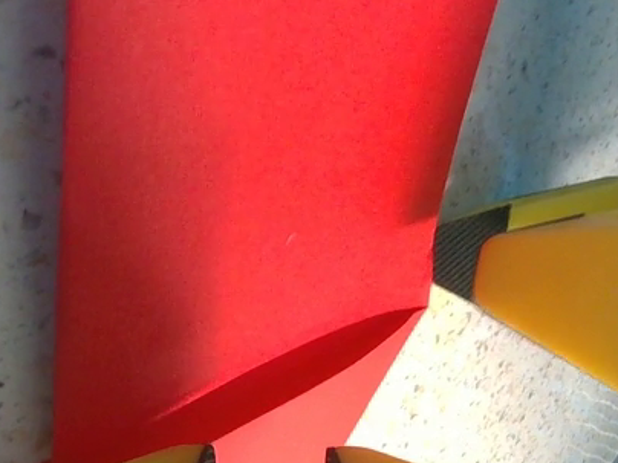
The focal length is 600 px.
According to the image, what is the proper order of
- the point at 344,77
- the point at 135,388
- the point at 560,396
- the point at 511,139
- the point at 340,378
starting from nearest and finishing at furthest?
the point at 135,388 → the point at 344,77 → the point at 340,378 → the point at 511,139 → the point at 560,396

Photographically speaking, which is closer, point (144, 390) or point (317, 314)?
point (144, 390)

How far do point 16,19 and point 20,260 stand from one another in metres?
0.03

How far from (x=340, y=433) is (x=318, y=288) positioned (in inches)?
1.66

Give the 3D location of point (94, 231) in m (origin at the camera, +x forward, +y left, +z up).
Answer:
(0.083, 0.031, 0.000)

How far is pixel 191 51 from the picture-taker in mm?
89

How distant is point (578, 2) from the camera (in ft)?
0.66

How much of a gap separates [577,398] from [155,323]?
0.29 metres

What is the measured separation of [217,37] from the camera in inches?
3.63

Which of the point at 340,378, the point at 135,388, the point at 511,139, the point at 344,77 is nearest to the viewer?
the point at 135,388

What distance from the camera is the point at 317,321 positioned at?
0.428 feet

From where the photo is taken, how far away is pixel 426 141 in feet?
0.47

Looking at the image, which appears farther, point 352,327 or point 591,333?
point 352,327

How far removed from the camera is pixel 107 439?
0.09m

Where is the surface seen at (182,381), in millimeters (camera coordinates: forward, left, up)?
(104, 22, -27)

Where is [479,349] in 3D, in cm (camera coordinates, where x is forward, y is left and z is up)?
(20.4, -5.7, -4.0)

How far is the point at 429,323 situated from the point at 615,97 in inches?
5.76

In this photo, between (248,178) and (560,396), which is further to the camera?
(560,396)

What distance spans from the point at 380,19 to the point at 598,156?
0.560 ft

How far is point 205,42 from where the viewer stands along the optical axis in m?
0.09

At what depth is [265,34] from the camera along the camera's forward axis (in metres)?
0.10

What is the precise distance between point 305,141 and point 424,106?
0.130 feet

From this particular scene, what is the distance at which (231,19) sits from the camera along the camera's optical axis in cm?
9.3
